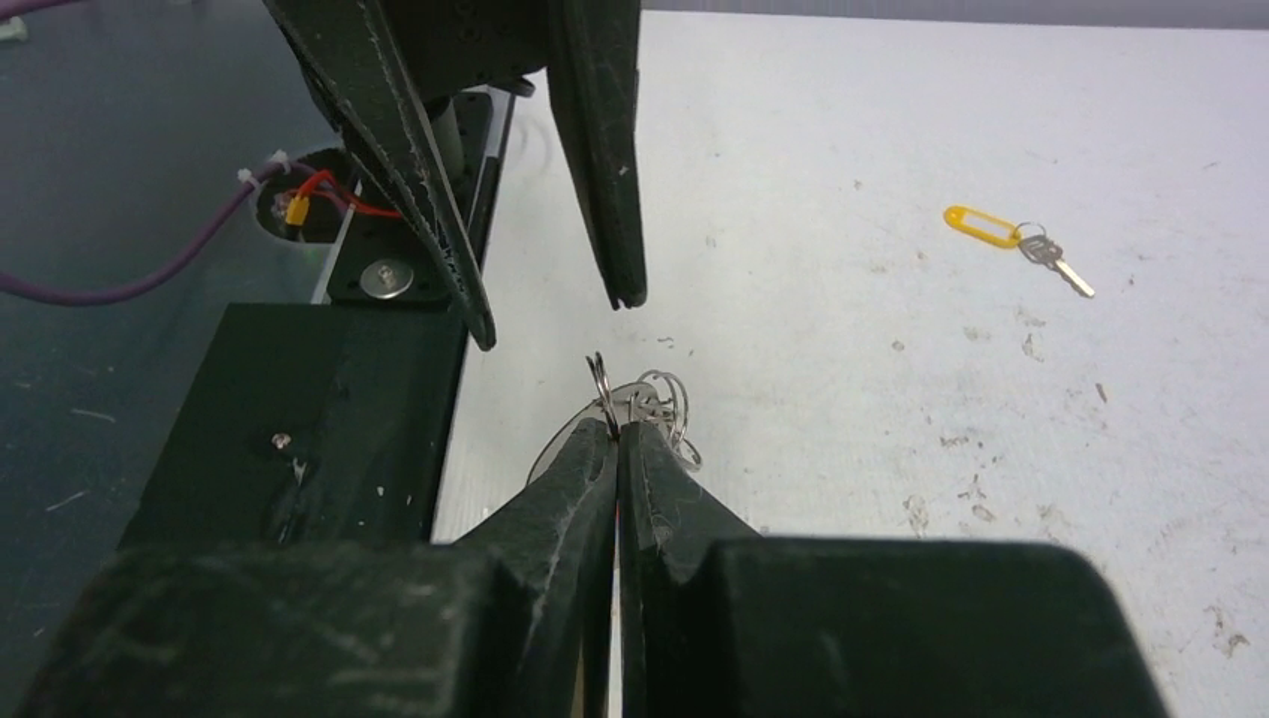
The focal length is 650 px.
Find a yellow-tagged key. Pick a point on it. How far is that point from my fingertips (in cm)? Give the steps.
Where the fingertips would meet: at (616, 437), depth: about 14.9 cm
Yellow-tagged key: at (967, 220), depth: about 42.6 cm
Forward = object depth - fingertip depth = 42.6 - 14.9 = 27.7 cm
Right of the fingertips: about 22.6 cm
Down from the fingertips: about -10.9 cm
Straight-line distance = sqrt(forward^2 + right^2 + down^2) = sqrt(27.7^2 + 22.6^2 + (-10.9)^2) = 37.4 cm
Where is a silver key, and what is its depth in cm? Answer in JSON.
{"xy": [1037, 247], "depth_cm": 41.4}
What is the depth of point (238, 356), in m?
0.344
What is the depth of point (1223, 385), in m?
0.356
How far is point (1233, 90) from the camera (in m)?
0.524
